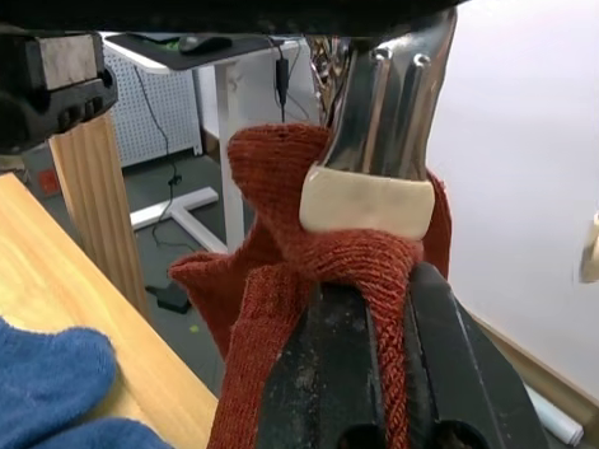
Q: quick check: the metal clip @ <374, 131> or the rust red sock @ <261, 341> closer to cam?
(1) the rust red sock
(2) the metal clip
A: 2
